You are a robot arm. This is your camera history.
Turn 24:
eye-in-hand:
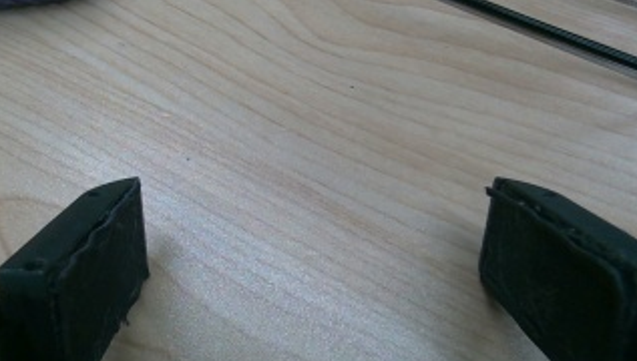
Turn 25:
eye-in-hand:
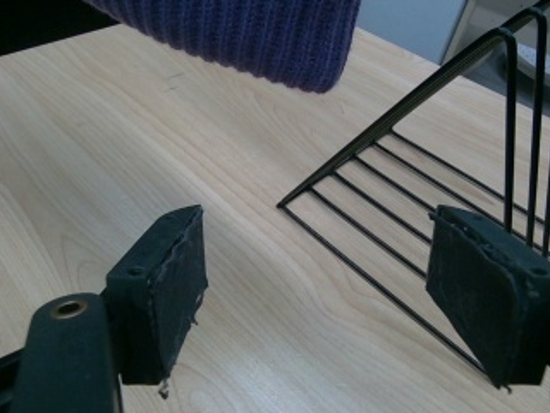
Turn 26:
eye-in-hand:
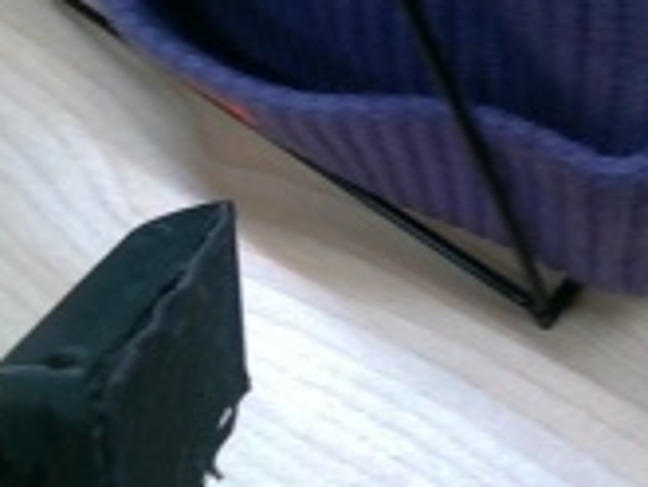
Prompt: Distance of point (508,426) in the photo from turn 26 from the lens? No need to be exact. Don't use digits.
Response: nineteen centimetres

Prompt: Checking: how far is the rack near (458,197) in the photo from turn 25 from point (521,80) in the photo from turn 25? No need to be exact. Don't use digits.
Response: one hundred sixty-seven centimetres

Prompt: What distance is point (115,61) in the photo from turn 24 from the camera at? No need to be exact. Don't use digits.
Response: thirteen centimetres

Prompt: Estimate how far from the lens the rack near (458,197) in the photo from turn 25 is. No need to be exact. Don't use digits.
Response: thirty-two centimetres

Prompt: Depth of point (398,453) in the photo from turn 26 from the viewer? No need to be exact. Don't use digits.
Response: nineteen centimetres

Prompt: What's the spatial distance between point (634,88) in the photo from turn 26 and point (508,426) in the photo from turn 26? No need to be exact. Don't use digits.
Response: nine centimetres

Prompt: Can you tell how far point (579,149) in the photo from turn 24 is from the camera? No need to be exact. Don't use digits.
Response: twelve centimetres

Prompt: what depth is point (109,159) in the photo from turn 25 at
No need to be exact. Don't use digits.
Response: thirty-three centimetres

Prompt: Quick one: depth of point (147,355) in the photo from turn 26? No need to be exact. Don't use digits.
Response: eight centimetres

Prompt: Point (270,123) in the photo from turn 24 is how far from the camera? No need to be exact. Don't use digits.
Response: twelve centimetres

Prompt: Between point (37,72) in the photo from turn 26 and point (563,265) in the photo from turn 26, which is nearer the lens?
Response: point (563,265) in the photo from turn 26

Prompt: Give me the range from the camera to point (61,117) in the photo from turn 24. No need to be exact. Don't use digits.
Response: twelve centimetres

